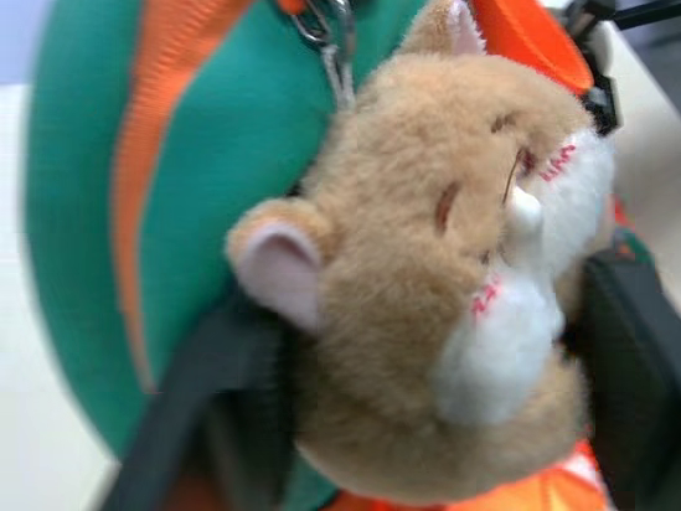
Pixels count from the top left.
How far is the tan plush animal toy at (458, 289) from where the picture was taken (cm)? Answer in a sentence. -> Looking through the camera, the tan plush animal toy at (458, 289) is about 6.6 cm away.
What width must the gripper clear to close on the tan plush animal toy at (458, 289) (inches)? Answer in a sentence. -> Side to side, the width of the tan plush animal toy at (458, 289) is about 3.0 in.
